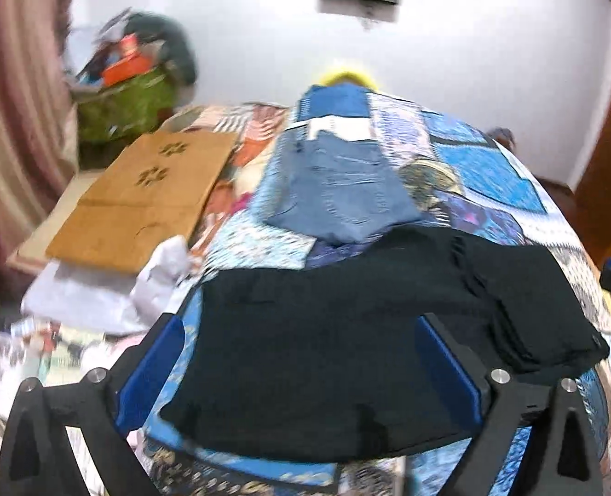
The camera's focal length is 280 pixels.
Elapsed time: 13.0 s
### Which of these is closer to the viewer: the tan board at (144, 202) or the spot at pixel (499, 348)?
spot at pixel (499, 348)

### What's the as-the-crow-flies distance from the tan board at (144, 202) to the black pants at (342, 345), in centimeters?
50.0

### Estimate depth: the black pants at (342, 345). Use centimeters.
21.6

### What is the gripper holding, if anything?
Nothing; its jaws are open.

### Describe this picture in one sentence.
A gripper with blue pads is over a bed with a patchwork cover, where a black garment and some denim shorts are laid out beside a flat brown board.

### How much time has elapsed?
13.0 s

